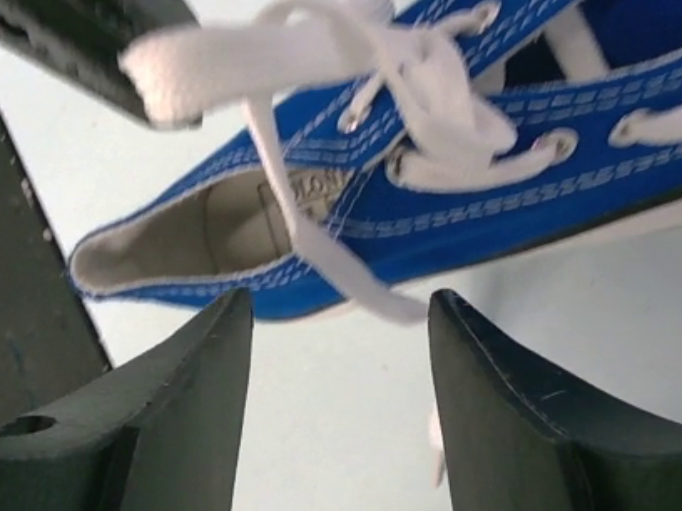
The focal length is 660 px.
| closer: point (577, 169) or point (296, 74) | point (296, 74) |
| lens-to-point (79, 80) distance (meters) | 0.082 |
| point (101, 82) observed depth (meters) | 0.082 |
